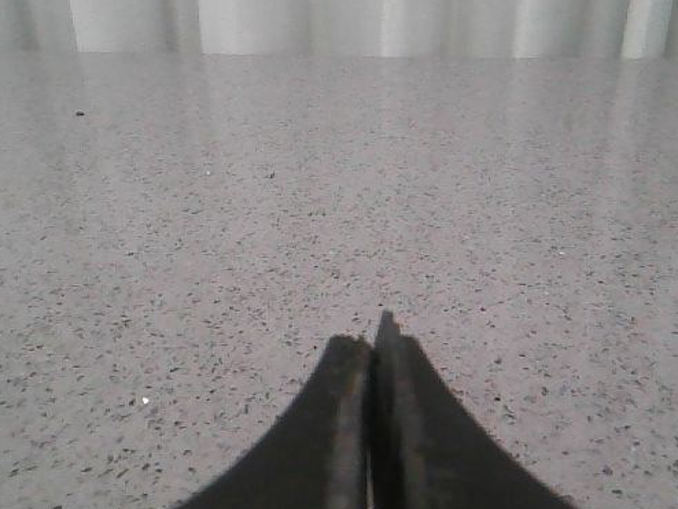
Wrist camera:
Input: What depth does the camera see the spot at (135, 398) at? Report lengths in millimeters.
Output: 227
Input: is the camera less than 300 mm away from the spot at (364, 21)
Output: No
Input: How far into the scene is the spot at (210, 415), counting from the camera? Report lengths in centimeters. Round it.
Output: 22
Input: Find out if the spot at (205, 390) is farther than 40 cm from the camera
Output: No
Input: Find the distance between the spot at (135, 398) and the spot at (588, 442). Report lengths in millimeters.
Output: 144
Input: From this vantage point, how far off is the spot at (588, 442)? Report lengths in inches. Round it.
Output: 8
